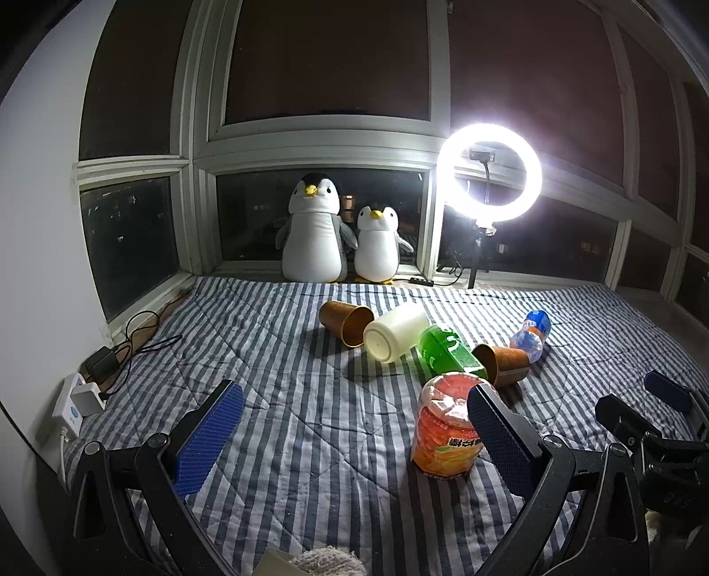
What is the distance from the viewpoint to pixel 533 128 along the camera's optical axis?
601 mm

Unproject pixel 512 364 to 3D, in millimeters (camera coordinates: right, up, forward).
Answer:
(231, -93, 348)

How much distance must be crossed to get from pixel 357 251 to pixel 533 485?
705 mm

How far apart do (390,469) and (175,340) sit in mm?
451

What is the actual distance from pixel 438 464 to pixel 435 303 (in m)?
0.45

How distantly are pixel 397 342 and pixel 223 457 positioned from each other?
0.958ft

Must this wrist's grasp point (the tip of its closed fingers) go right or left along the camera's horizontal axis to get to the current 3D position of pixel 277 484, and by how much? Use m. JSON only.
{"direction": "left", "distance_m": 0.084}

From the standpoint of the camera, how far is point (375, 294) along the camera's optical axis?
66.7 cm

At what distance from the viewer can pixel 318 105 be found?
0.61 metres

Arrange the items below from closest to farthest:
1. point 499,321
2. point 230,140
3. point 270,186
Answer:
1. point 499,321
2. point 230,140
3. point 270,186

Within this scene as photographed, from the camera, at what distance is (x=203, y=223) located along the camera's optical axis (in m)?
0.74

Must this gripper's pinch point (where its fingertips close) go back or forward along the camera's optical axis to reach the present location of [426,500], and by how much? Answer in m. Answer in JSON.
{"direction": "forward", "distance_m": 0.091}

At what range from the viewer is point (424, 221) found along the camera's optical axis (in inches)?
30.15

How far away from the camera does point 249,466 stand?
25.0 centimetres

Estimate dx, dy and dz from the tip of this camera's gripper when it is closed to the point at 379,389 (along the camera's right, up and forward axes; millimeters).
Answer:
(34, -93, 252)

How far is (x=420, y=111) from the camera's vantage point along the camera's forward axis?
0.61 metres

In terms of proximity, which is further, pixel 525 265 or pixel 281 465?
pixel 525 265

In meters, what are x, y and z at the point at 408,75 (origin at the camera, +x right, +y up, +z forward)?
(0.148, 0.636, 0.561)

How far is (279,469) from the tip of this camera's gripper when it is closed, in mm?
212

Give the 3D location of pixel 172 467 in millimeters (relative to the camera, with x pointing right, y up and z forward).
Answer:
(-55, -50, 57)

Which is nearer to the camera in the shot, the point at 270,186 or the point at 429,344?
the point at 429,344

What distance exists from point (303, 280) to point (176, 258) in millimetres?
451

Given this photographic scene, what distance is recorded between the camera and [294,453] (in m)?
0.27

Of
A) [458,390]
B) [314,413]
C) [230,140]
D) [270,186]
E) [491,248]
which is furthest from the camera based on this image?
[491,248]

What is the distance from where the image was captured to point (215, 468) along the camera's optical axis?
0.786 ft

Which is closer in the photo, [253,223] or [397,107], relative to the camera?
[397,107]

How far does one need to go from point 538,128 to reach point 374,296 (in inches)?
30.48
